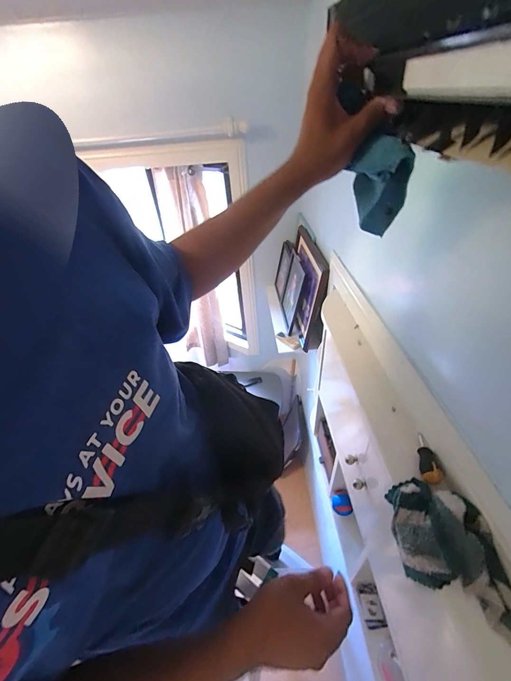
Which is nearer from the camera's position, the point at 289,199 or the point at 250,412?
the point at 289,199

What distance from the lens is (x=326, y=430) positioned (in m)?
1.12

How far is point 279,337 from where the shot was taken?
1.39 m

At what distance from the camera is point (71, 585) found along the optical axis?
0.21m

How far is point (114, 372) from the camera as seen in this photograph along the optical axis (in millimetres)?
223

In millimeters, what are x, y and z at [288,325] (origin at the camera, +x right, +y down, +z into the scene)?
(175, -79, 1526)

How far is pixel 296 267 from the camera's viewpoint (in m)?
1.39

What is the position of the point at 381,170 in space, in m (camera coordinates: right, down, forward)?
(0.144, -0.196, 0.331)

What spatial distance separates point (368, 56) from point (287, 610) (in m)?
0.64

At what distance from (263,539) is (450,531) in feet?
1.35

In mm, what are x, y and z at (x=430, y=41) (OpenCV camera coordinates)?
(134, -229, 221)

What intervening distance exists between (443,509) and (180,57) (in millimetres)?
1688

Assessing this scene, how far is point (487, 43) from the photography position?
0.17 m

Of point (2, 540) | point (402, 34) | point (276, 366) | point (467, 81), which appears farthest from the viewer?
point (276, 366)

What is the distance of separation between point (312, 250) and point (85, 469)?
1.23m

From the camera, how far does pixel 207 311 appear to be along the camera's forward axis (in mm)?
2008

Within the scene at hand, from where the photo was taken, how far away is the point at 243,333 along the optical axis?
2230 millimetres

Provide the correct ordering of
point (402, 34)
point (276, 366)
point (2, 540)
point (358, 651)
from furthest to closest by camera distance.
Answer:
point (276, 366), point (358, 651), point (402, 34), point (2, 540)

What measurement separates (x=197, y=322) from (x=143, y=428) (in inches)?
73.90

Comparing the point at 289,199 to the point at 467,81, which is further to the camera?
the point at 289,199

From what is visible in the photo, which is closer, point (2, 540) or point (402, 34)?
point (2, 540)

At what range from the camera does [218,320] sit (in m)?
2.10

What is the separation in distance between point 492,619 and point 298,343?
105.2 centimetres
